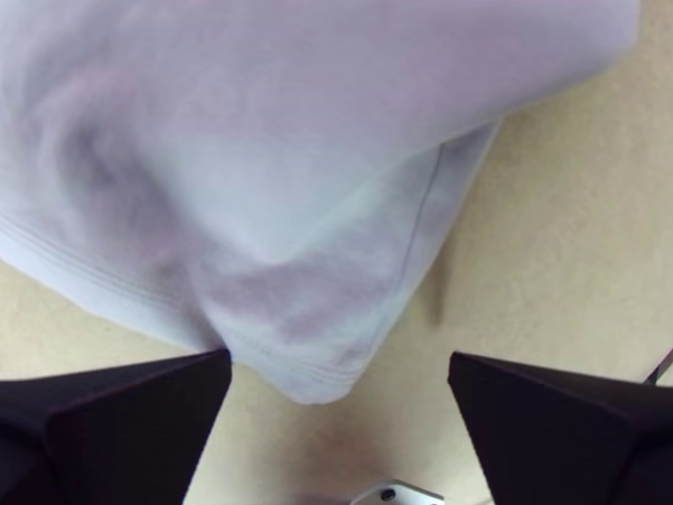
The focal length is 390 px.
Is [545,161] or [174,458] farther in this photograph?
[545,161]

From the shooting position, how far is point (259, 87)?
0.08 meters

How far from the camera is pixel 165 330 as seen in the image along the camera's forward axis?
0.10 metres

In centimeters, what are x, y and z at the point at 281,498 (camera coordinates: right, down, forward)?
(-2.6, 11.5, 15.4)

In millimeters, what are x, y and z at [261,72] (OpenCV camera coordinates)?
(-18, -42, 83)

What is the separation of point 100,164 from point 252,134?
0.04m

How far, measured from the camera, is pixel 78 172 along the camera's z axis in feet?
0.28

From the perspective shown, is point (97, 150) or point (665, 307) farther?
point (665, 307)

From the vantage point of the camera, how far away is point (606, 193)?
0.370 feet

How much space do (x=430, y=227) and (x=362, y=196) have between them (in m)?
0.02

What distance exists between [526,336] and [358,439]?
0.08 metres

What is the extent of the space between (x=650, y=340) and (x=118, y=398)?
235 millimetres

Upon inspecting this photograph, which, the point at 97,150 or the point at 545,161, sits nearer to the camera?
the point at 97,150

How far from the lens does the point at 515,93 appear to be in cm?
9.2

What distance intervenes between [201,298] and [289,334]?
0.03 meters

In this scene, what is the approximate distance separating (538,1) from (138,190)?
0.12m

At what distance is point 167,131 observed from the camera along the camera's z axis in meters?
0.09

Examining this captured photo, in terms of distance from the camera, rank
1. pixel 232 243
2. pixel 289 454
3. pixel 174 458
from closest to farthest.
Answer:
pixel 174 458 < pixel 232 243 < pixel 289 454

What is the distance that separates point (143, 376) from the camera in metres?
0.06

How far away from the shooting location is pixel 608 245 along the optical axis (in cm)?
12.3

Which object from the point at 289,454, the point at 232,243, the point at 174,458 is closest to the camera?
the point at 174,458

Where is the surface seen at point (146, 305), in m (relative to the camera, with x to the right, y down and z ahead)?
(-0.054, 0.015, 0.101)

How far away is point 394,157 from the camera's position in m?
0.09
